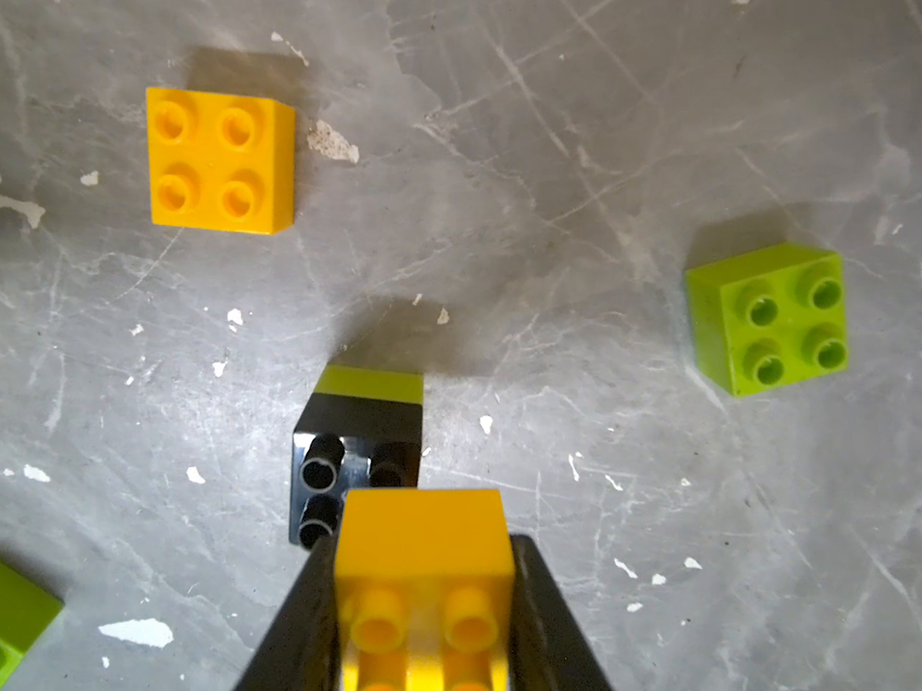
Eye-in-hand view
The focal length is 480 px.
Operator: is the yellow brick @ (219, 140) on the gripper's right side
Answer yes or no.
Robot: no
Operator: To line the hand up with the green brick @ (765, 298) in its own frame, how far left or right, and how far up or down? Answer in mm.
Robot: 90 mm to the right / 30 mm up
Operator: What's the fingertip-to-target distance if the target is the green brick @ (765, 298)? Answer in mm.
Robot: 107 mm
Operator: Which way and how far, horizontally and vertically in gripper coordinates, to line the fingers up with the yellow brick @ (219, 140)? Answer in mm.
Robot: 49 mm to the left / 67 mm up
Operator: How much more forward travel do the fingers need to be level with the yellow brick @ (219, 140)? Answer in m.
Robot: 0.055 m
